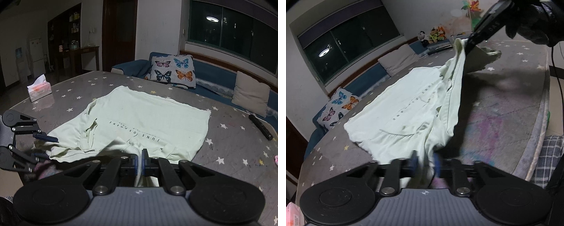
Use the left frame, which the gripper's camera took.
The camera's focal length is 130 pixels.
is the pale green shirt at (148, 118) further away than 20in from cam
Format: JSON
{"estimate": false}
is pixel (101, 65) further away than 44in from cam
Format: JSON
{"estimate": true}
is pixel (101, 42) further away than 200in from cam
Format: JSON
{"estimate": false}
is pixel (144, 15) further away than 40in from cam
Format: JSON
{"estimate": true}
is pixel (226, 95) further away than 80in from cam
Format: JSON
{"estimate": false}
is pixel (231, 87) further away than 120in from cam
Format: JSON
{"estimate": false}
